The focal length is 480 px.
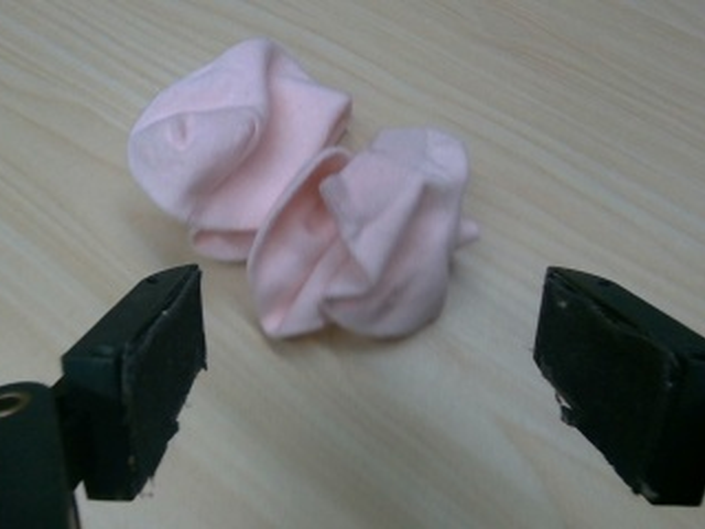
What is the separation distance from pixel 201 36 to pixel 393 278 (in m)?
0.158

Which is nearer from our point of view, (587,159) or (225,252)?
(225,252)

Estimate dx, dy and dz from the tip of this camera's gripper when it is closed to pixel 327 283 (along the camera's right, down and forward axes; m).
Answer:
(-0.011, 0.000, 0.048)

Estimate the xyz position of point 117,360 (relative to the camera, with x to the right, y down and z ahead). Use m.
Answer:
(-0.032, 0.013, 0.063)

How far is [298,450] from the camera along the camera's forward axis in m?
0.158

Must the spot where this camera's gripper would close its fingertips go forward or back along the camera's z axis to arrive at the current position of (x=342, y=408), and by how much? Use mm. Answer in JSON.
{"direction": "forward", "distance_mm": 52}

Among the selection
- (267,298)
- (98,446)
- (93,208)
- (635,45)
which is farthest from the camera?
(635,45)

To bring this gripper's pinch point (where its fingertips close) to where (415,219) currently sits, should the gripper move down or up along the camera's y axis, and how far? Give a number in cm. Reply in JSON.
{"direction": "up", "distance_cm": 2.1}

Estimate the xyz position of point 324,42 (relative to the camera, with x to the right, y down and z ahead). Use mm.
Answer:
(-13, -107, 229)

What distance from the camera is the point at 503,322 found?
18.0cm

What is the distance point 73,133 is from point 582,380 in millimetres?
213

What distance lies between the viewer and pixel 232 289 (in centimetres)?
17.8

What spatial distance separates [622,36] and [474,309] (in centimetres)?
16.8

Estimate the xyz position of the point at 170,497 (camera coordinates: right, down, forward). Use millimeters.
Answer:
(-58, 74, 150)

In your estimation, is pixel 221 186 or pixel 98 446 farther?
pixel 221 186

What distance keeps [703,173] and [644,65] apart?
0.062 m

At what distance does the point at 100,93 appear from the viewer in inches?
8.26

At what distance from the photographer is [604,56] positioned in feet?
0.776

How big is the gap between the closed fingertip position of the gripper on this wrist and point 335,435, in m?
0.071

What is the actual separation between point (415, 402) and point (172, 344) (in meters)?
0.108

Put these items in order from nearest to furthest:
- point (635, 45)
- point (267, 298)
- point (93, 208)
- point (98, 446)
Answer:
point (98, 446) < point (267, 298) < point (93, 208) < point (635, 45)

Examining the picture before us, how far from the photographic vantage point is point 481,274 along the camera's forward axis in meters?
0.187

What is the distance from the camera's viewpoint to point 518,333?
0.179m

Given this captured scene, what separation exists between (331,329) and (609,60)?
189mm

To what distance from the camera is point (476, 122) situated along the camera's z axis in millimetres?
216

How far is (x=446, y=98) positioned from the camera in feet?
0.724
